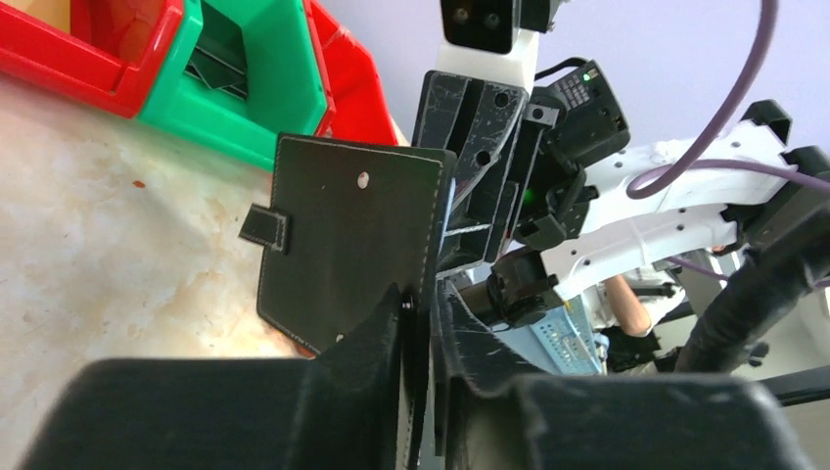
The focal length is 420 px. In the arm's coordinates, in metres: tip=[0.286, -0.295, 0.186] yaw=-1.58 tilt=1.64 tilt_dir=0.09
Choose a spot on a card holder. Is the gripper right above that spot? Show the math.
Card holder: at (353, 246)
Where the gripper would land: (312, 340)
Offset right in the picture ≈ -0.021 m (measured in the arm's xy plane; from this camera angle, the point appears right of the landing spot)
Offset up in the picture ≈ 0.012 m
Picture right, in the arm's axes = (cos(yaw), sin(yaw)) = (cos(-1.58), sin(-1.58)) = (-0.009, -1.000)
Picture up, in the arm's axes = (-sin(yaw), cos(yaw)) = (1.000, -0.009)
Move = offset right * picture right + offset up * picture up = -0.021 * (-0.009, -1.000) + 0.012 * (1.000, -0.009) = (0.012, 0.021) m
New position = tip + move = (0.286, -0.295) + (0.012, 0.021) = (0.298, -0.274) m
Distance to move = sqrt(0.012^2 + 0.021^2) = 0.024 m
Lined up (within 0.02 m)? 0.024 >= 0.02, so no
